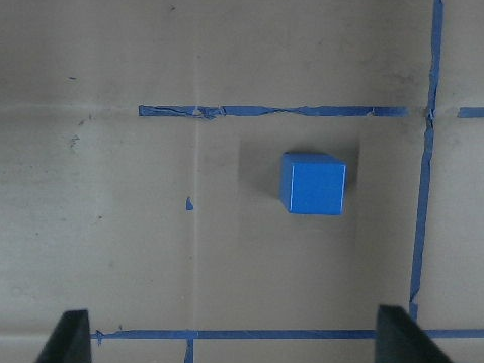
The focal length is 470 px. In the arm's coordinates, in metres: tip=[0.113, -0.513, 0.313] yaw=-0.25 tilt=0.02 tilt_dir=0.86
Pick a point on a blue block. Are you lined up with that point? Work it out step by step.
Blue block: pixel (313, 177)
Spot straight below the gripper: (205, 178)
Error right in the image ≈ 0.095 m
Error up in the image ≈ 0.007 m
Image right, in the arm's axes = (cos(yaw), sin(yaw)) = (cos(-0.25), sin(-0.25)) = (0.969, -0.247)
Image up, in the arm's axes = (-sin(yaw), cos(yaw)) = (0.247, 0.969)
Move = error right · image right + error up · image up = 0.095 · (0.969, -0.247) + 0.007 · (0.247, 0.969) = (0.094, -0.017) m
Target = tip + move = (0.113, -0.513) + (0.094, -0.017) = (0.207, -0.530) m
Distance to move = √(0.094² + (-0.017)²) = 0.096 m
Lined up (within 0.02 m)? 0.096 ≥ 0.02, so no
